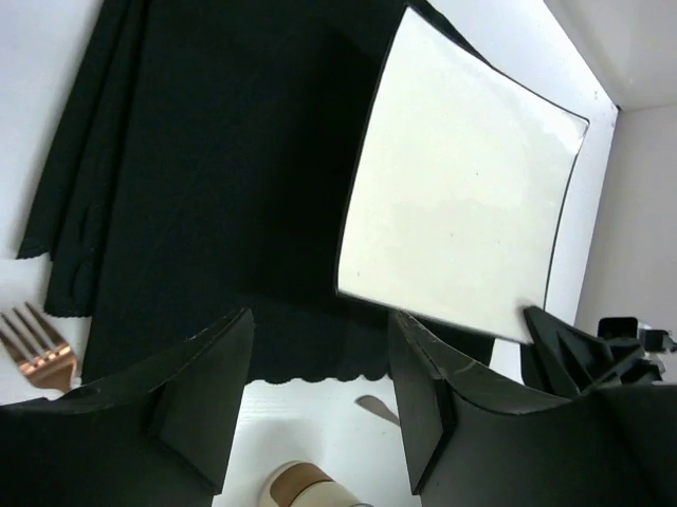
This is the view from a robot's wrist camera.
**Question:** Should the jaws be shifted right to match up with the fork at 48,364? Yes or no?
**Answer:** No.

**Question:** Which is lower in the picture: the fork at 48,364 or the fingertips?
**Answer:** The fork at 48,364.

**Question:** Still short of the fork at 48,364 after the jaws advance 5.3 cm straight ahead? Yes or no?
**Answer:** No.

